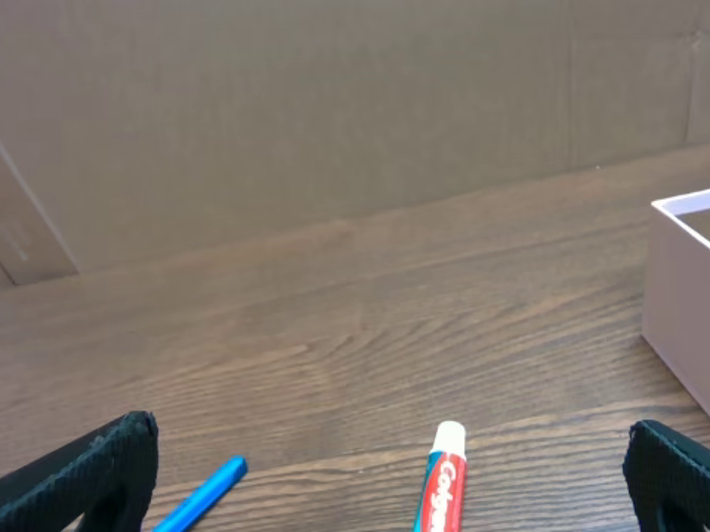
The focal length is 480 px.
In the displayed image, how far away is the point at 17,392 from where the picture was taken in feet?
1.517

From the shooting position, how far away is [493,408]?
0.302 metres

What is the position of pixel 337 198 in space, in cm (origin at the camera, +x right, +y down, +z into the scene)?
(-2.0, -8.4, 60.5)

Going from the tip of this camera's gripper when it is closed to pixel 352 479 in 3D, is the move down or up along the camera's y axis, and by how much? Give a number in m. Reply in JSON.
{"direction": "down", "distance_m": 0.093}

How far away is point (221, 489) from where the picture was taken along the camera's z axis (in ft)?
0.967

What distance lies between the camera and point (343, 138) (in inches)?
22.32

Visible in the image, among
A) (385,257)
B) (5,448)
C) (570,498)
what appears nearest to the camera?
(570,498)

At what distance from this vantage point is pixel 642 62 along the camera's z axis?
516 mm

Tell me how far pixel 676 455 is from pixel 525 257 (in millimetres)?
384

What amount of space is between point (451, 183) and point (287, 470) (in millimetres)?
406

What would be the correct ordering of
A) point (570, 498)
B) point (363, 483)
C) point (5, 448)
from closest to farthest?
point (570, 498) < point (363, 483) < point (5, 448)

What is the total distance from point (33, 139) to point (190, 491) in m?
0.469

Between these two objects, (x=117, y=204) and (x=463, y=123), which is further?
(x=117, y=204)

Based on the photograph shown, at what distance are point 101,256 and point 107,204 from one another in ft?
0.257

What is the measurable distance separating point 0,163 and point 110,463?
2.119ft

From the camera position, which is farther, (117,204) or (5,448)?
(117,204)

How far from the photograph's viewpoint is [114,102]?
55.1 centimetres

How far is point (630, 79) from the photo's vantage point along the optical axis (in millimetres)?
525

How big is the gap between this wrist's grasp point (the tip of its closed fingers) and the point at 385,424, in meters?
0.231

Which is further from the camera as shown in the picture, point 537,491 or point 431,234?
point 431,234

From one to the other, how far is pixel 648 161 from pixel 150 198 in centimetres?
61.0

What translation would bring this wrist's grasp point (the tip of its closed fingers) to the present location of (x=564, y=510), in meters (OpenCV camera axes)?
(0.100, 0.091, 0.140)

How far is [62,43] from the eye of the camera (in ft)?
1.710

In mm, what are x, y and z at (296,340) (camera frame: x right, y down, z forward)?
(-49, 65, 421)

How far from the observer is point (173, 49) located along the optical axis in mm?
521

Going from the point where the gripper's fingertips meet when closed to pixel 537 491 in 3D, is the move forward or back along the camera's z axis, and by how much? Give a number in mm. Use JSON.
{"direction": "forward", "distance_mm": 152}

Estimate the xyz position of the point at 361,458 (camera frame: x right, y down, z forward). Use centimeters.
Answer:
(0.5, 11.9, 29.6)
